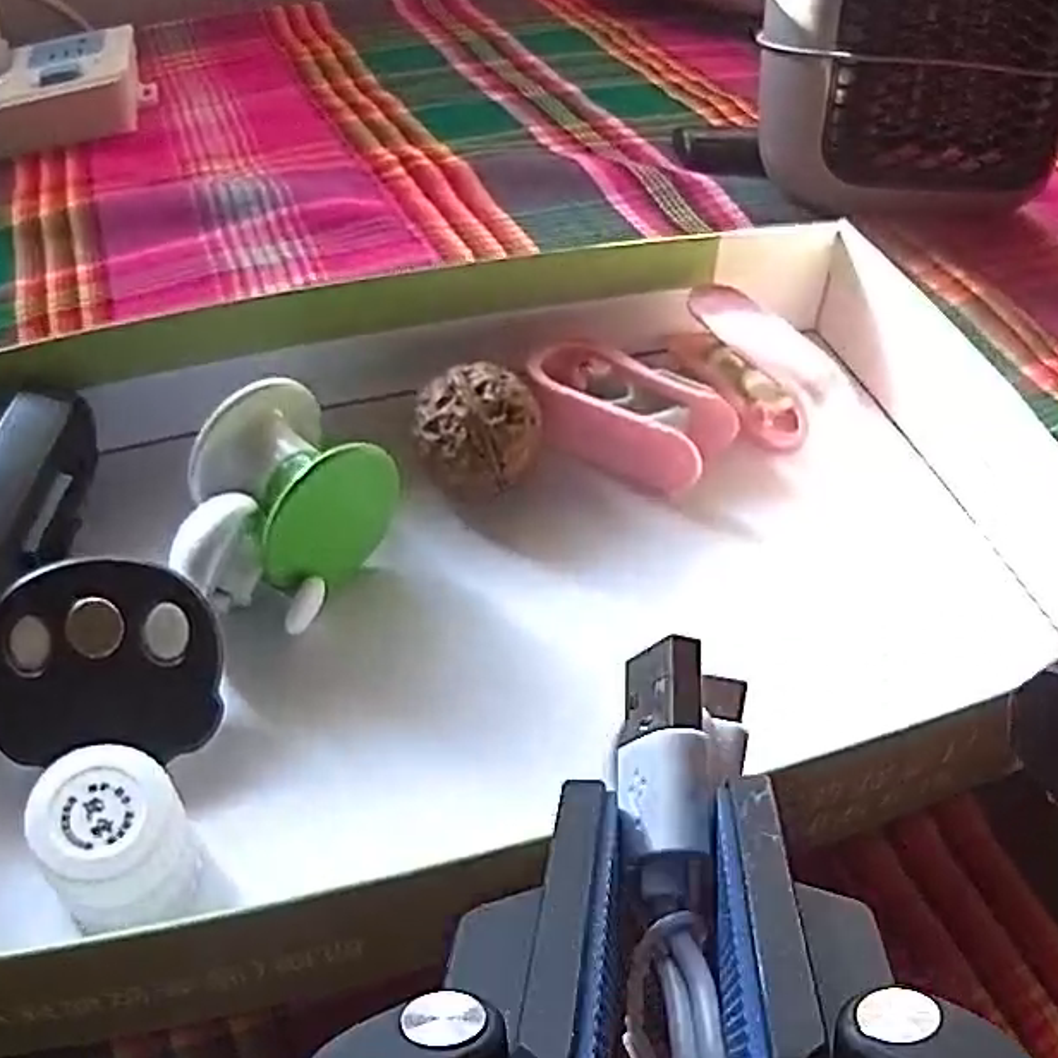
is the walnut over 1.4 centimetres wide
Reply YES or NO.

YES.

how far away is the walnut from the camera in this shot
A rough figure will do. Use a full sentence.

The walnut sits 22 centimetres from the camera.

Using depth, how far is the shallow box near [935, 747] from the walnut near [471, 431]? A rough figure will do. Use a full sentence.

A straight line from the shallow box to the walnut would be 11 centimetres long.

